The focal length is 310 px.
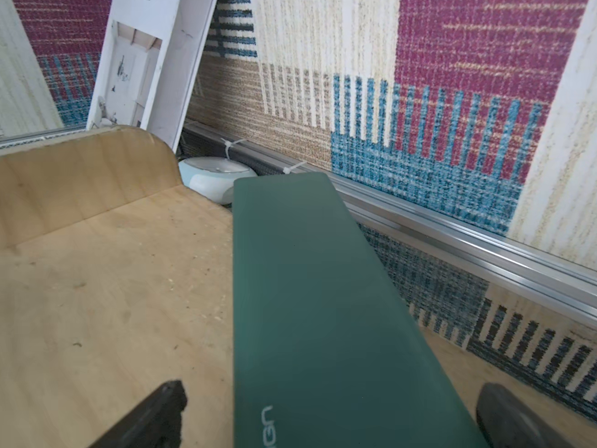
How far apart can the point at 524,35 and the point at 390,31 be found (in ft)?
0.357

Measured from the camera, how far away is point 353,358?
100 millimetres

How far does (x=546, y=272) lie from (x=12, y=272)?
370 mm

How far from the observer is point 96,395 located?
0.131 metres

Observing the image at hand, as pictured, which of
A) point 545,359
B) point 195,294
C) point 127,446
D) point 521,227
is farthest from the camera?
point 545,359

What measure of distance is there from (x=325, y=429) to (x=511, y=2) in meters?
0.272

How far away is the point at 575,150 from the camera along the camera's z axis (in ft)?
0.689

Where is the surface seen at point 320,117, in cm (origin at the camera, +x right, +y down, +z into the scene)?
(2.9, -12.0, 37.6)

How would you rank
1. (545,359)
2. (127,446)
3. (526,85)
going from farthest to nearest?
(545,359) → (526,85) → (127,446)

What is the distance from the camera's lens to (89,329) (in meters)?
0.159

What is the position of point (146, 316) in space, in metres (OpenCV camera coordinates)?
(-0.075, 0.043, 0.163)

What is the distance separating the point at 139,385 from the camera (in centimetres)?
13.3

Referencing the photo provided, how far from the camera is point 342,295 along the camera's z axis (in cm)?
12.3

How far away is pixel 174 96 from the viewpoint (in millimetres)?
402

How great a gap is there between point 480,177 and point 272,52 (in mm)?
278

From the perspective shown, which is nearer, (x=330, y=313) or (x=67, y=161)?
(x=330, y=313)

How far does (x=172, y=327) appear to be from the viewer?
15.6cm

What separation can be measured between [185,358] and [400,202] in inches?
10.12

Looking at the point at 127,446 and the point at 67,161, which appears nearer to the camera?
the point at 127,446

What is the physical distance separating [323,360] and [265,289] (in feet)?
0.130

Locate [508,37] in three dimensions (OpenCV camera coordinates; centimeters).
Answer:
(15.5, -12.8, 21.3)

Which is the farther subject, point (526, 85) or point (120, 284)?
point (526, 85)

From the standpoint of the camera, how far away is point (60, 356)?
148 mm
